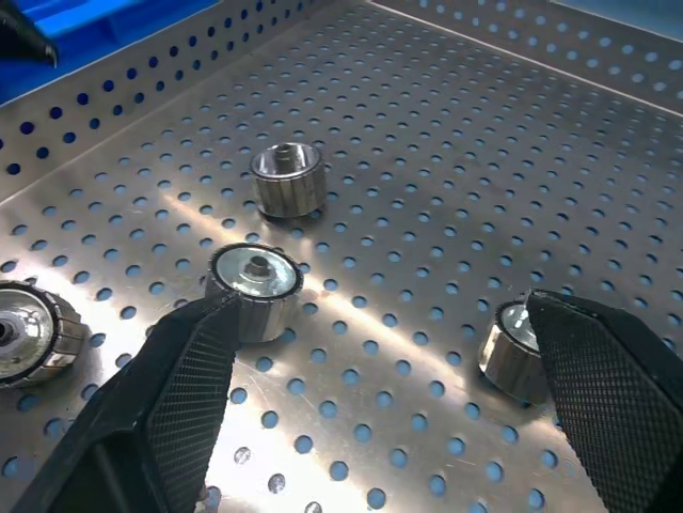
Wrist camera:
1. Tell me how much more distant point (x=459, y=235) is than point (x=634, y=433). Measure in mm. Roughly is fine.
approx. 168 mm
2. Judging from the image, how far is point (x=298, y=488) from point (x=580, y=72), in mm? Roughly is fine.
approx. 372 mm
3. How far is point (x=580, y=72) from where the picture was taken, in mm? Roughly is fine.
approx. 343 mm
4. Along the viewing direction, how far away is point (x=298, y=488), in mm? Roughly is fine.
approx. 152 mm
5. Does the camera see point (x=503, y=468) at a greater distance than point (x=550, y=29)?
no
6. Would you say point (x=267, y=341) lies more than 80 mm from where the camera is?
yes
